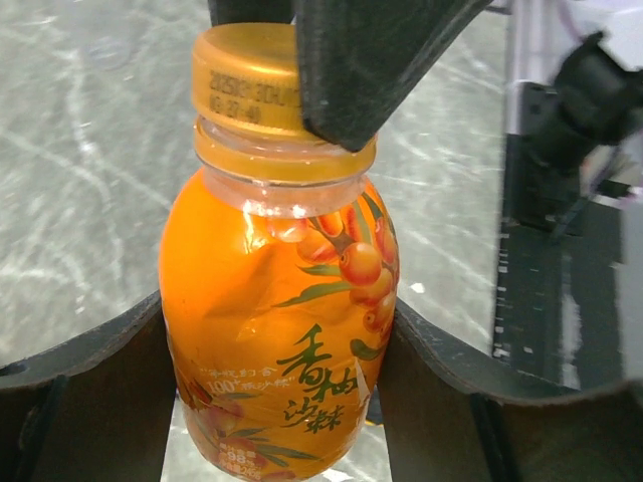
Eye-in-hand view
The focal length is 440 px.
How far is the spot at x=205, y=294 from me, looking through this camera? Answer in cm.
9.2 cm.
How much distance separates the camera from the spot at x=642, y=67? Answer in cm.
34.8 cm.
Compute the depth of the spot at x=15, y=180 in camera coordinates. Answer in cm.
41.3 cm.
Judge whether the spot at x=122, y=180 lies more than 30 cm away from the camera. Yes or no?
Yes.
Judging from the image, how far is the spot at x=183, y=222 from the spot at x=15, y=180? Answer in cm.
42.3 cm.
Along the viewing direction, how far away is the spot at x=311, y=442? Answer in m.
0.118 m.
